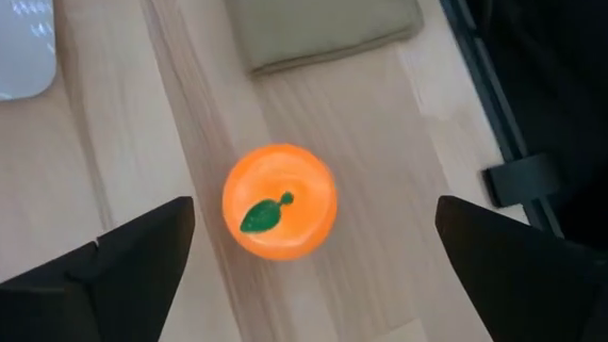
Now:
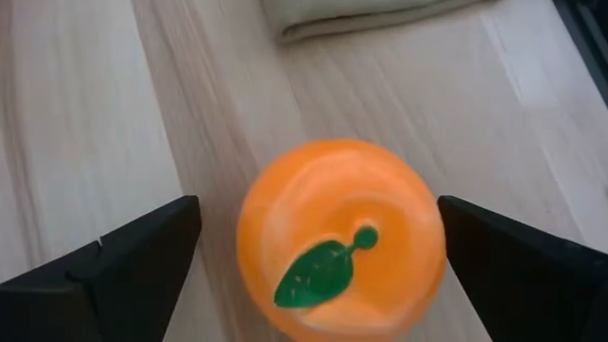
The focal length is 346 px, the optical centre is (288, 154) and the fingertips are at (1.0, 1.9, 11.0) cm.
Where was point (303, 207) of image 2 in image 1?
[254, 183]
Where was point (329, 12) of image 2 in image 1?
[283, 56]
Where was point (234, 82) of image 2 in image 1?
[222, 101]
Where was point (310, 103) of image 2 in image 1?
[272, 115]
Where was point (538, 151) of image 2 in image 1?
[430, 146]
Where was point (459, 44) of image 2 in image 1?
[379, 70]
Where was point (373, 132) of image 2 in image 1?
[314, 132]
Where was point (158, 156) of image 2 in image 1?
[174, 152]
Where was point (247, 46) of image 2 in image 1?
[230, 77]
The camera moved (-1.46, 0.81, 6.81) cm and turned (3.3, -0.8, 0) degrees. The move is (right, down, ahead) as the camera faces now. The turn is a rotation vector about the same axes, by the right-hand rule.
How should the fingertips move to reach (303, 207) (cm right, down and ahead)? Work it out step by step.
Same point in image 1: (254, 183)
Lens distortion: small
With the camera's turn undone = (254, 183) rotated by (-3.3, 0.8, 0) degrees = (259, 203)
Disparity in x = 259 - 303 = -44 px
Pixels from centre = 259 - 288 = -29 px
Depth = (focal length · move right - pixels from centre · move ahead) / disparity = (346 · (-1.46) - (-29) · 6.81) / (-44) = (-505.16 - (-197.49)) / (-44) = -307.67 / (-44) = 7.0 cm
Right of the camera = (x - centre x) · depth / focal length = (303 - 288) · 7.0 / 346 = 0.3 cm
Down from the camera = (y - centre y) · depth / focal length = (207 - 154) · 7.0 / 346 = 1.1 cm
From the fingertips = (right, down, depth) - fingertips = (0.3, 1.1, 7.0) - (1.0, 1.9, 11.0) = (-0.7, -0.8, -4.0) cm
Between the fingers? no
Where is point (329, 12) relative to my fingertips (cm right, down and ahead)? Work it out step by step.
Same point in image 1: (283, 56)
Lens distortion: small
With the camera's turn undone = (283, 56) rotated by (-3.3, 0.8, 0) degrees = (288, 77)
Disparity in y = 77 - 12 = 65 px
Pixels from centre = 77 - 154 = -77 px
Depth = (focal length · move down - pixels from centre · move ahead) / disparity = (346 · 0.81 - (-77) · 6.81) / 65 = (280.26 - (-524.37)) / 65 = 804.63 / 65 = 12.4 cm
Right of the camera = (x - centre x) · depth / focal length = (329 - 288) · 12.4 / 346 = 1.5 cm
Down from the camera = (y - centre y) · depth / focal length = (12 - 154) · 12.4 / 346 = -5.1 cm
From the fingertips = (right, down, depth) - fingertips = (1.5, -5.1, 12.4) - (1.0, 1.9, 11.0) = (0.5, -7.0, 1.4) cm
Between the fingers? no
